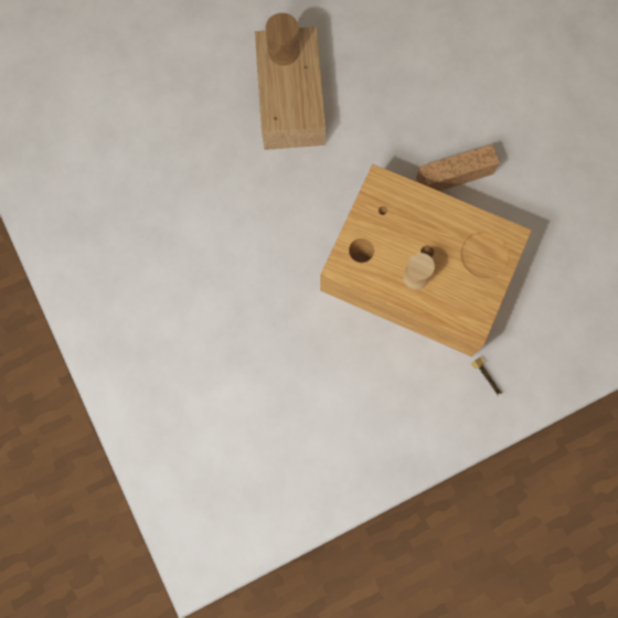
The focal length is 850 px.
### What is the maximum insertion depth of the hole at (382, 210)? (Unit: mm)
19 millimeters

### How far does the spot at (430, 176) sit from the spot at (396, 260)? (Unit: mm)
121 millimeters

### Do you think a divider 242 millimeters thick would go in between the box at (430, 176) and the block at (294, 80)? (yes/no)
no

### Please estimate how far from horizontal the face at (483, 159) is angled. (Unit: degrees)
1°

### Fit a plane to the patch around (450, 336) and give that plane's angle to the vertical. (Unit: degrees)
1°

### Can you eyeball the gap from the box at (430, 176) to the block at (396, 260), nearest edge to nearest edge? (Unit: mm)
15 millimeters

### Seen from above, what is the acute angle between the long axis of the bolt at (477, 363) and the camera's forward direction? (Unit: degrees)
29°

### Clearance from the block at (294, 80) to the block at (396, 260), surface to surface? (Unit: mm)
72 millimeters

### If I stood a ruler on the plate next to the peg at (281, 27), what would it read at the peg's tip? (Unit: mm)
50 millimeters

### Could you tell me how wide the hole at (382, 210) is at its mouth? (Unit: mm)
10 millimeters

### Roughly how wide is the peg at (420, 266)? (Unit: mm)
27 millimeters

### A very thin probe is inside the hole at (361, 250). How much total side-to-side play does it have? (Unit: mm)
27 millimeters

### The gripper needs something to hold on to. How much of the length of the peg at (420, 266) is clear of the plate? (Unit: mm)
41 millimeters

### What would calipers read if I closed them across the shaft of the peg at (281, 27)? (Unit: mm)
35 millimeters

